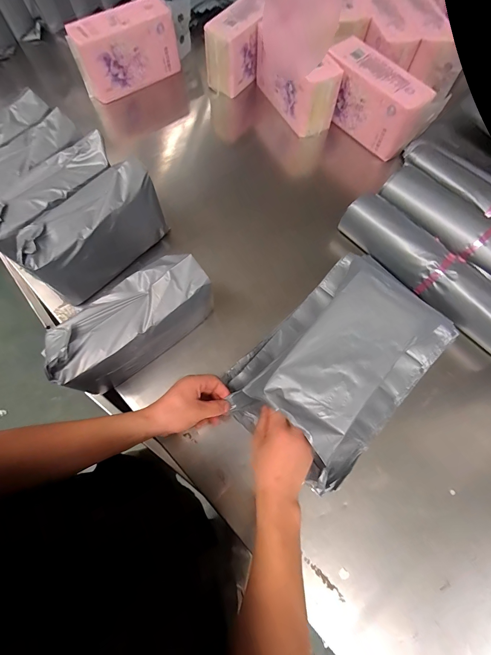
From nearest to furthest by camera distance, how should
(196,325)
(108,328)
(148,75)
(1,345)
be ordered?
1. (108,328)
2. (196,325)
3. (148,75)
4. (1,345)

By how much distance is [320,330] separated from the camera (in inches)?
18.44

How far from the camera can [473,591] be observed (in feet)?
2.409

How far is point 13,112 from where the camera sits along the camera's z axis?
0.560 metres

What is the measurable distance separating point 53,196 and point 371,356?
23.00 inches

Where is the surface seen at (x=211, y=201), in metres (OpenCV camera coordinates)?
(-0.096, -0.351, 0.855)

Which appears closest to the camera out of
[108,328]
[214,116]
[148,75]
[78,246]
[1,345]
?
[108,328]

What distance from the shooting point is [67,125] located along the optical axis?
580mm

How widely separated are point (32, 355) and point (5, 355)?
0.417 ft

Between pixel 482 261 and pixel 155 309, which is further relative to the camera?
pixel 482 261

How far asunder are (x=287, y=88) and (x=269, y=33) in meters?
0.158

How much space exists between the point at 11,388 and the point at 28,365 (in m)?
0.133

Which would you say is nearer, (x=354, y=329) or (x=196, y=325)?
(x=354, y=329)

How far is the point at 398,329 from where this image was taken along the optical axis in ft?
1.571

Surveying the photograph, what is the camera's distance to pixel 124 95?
0.790 m

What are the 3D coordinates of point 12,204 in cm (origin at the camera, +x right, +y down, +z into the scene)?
(-38.6, -20.5, 50.8)

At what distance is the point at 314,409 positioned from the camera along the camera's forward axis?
43.6cm

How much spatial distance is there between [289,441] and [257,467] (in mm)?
53

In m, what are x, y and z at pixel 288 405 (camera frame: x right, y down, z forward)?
(0.062, 0.112, 0.441)

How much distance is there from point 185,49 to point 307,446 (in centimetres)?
109.0

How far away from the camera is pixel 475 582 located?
2.455ft

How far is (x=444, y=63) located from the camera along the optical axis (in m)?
0.779

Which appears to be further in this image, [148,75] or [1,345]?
[1,345]
